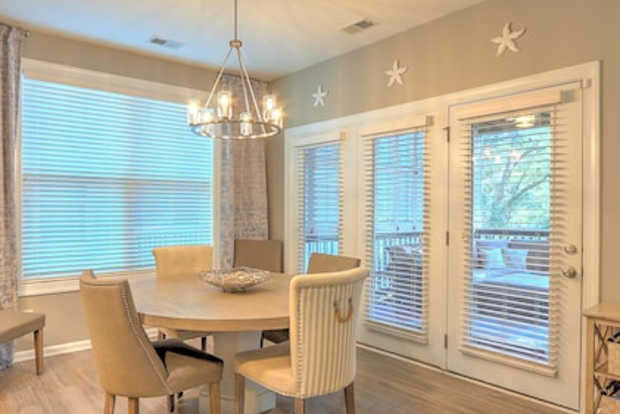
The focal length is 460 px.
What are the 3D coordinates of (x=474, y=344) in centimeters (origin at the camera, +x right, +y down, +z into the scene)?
(119, 99, 337)

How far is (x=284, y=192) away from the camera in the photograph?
505 centimetres

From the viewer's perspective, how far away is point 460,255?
3452 millimetres

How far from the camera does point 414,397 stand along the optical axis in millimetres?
3127

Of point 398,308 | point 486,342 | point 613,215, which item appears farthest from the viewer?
point 398,308

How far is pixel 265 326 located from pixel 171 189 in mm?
2847

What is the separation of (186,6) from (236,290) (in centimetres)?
208

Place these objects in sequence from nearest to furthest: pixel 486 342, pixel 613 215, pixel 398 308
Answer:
pixel 613 215
pixel 486 342
pixel 398 308

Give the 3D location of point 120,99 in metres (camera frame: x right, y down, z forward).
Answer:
(-1.78, -1.00, 4.29)

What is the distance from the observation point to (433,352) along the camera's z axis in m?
3.63

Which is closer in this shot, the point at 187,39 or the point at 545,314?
the point at 545,314

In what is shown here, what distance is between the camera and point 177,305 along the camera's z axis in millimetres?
2417

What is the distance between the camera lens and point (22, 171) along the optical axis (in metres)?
3.76

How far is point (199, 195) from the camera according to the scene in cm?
484

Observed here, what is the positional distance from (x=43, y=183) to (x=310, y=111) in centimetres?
255

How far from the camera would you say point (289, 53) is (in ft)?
14.4

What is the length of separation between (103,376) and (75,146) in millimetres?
2480

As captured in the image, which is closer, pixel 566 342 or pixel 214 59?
pixel 566 342

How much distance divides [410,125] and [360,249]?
3.87ft

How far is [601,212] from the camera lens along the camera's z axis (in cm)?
279

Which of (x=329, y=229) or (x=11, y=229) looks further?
(x=329, y=229)

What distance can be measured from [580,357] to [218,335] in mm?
2213

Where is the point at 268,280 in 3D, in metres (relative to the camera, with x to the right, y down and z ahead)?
(-0.29, 0.52, 3.22)
